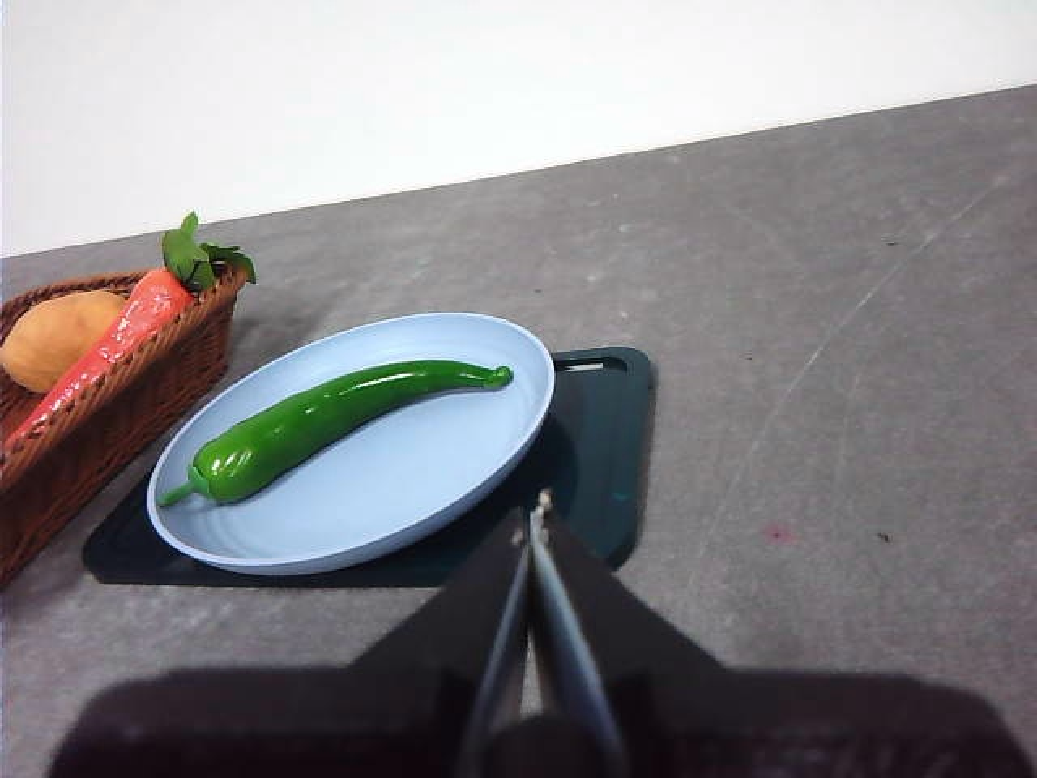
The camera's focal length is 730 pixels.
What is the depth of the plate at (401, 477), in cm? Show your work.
True span ≈ 19.0 cm
Edges: (154, 526), (553, 366)
Apparent span = √((553 − 154)² + (526 − 366)²) = 430 px
Distance = focal length × true span ÷ apparent span = 730 × 19.0 ÷ 430 = 32.3 cm
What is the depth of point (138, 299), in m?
0.456
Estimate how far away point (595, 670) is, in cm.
7.9
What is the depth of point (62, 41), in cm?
72.1
